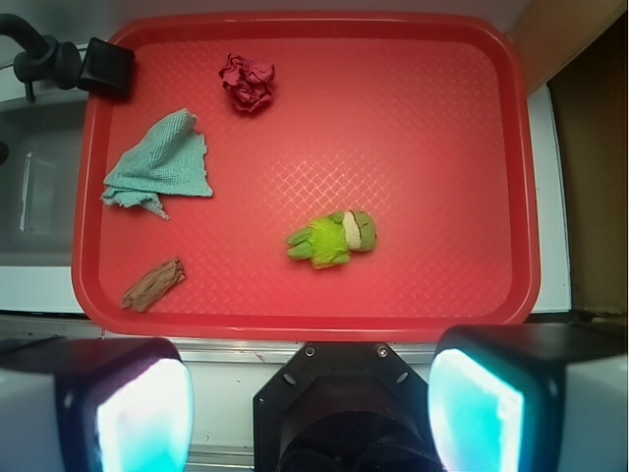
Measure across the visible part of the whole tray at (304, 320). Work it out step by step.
True size: about 41.9 cm
Edges: (79, 175), (533, 179)
Size in the image = sqrt((533 - 79)^2 + (179 - 175)^2) = 454 px
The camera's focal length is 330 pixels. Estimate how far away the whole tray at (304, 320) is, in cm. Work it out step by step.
Depth = focal length * true size / size in the image = 330 * 41.9 / 454 = 30.5 cm
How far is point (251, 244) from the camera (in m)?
0.30
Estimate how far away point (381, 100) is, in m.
0.31
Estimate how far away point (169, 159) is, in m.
0.30
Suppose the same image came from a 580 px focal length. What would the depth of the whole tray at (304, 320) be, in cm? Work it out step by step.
Depth = focal length * true size / size in the image = 580 * 41.9 / 454 = 53.5 cm
